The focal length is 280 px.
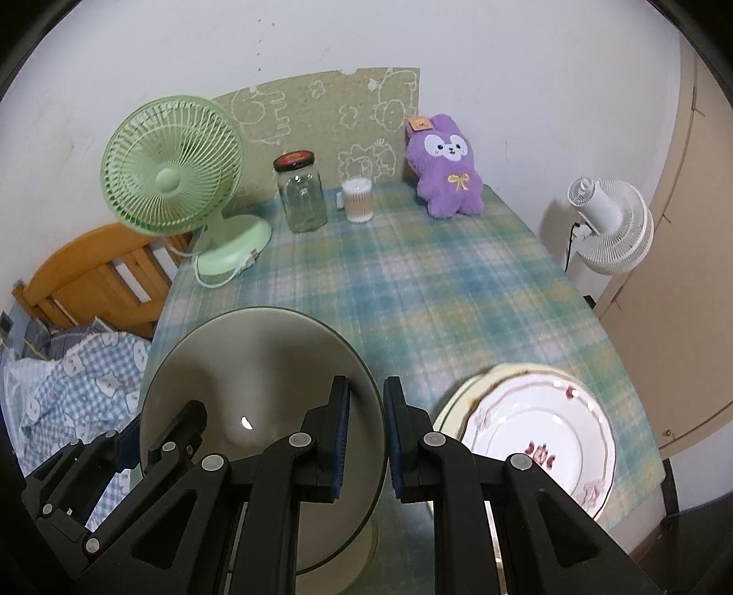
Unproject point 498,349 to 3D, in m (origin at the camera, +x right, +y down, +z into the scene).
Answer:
(0.168, 0.045, 0.324)

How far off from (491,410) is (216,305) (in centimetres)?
40.6

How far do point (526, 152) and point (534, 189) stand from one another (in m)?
0.129

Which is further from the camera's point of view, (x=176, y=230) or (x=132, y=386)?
(x=132, y=386)

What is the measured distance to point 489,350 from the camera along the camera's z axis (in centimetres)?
32.4

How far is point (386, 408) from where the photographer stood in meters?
0.101

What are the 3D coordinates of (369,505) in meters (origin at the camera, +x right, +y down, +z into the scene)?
(0.002, 0.067, 0.082)

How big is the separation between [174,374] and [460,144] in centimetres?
56.9

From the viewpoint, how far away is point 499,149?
0.541 meters

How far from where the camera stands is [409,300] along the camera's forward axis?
385 millimetres

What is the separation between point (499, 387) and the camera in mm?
241

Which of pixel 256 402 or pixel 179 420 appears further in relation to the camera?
pixel 256 402

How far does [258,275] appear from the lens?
0.441 metres

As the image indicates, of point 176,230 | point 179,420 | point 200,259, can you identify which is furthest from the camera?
point 200,259

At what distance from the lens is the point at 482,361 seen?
316 mm

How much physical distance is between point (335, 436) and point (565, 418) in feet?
0.901

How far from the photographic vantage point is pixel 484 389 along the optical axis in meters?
0.251
